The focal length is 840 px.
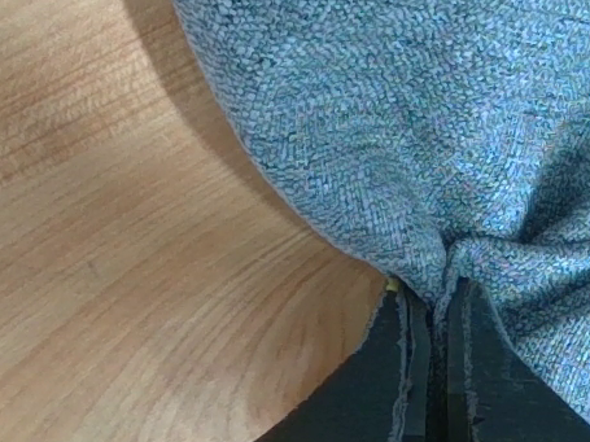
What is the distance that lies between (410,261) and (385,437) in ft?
0.19

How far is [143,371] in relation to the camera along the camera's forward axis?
14.4 cm

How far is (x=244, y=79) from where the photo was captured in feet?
0.39

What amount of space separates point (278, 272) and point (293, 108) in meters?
0.03

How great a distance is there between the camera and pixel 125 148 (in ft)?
0.42

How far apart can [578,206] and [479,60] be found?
1.41 inches

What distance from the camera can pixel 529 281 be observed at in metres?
0.14

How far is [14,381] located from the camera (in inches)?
5.43

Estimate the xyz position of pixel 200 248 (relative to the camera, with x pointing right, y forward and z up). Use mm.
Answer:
(-14, 138, -4)

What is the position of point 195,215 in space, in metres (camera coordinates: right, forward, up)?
(-0.015, 0.136, 0.001)

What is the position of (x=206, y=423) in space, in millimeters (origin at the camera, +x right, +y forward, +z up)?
(-14, 151, -35)

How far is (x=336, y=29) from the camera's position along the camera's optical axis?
0.12m

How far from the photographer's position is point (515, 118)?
13.7 centimetres

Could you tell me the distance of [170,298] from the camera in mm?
140

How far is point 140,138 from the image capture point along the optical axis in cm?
12.9
